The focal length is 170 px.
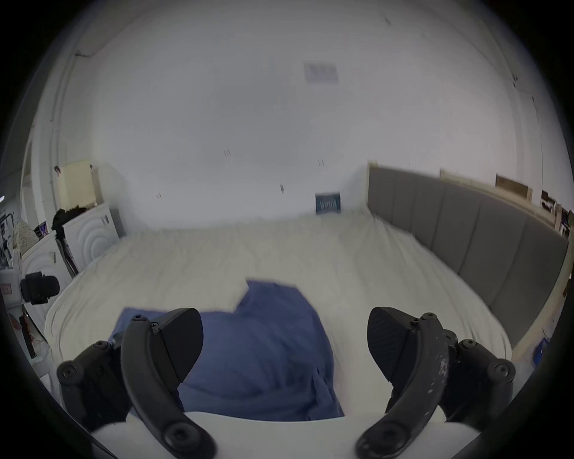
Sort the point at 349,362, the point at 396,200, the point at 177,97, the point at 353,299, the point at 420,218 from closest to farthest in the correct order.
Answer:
the point at 349,362 < the point at 353,299 < the point at 420,218 < the point at 396,200 < the point at 177,97

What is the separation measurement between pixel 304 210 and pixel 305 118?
0.621 metres

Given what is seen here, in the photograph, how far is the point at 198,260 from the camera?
0.657 metres

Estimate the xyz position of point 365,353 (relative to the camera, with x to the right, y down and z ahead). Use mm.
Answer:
(166, 263, 272)

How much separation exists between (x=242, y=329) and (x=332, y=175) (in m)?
1.033

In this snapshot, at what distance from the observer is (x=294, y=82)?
82.2 cm

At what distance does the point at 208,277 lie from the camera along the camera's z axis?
55.5cm

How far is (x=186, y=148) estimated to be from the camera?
37.56 inches

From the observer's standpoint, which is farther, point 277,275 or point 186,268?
point 186,268

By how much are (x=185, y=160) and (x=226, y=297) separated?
1.013m

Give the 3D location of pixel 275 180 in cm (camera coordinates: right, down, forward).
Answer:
(-8.0, -32.8, 108.1)

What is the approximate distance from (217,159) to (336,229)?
86.9 centimetres

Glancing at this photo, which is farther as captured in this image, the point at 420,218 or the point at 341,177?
the point at 341,177

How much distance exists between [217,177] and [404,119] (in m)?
1.447

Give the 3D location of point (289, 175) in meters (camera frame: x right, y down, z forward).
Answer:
(0.012, -0.358, 1.073)

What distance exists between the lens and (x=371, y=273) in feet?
1.616

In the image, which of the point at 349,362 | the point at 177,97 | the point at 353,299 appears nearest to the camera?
the point at 349,362

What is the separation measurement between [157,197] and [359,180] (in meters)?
1.536

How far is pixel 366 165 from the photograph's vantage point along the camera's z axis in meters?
1.053

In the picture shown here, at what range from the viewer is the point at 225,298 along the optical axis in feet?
1.510

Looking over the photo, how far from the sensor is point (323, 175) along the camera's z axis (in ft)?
3.546

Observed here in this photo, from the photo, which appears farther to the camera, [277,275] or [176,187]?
[176,187]

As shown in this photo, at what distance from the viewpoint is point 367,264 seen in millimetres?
534
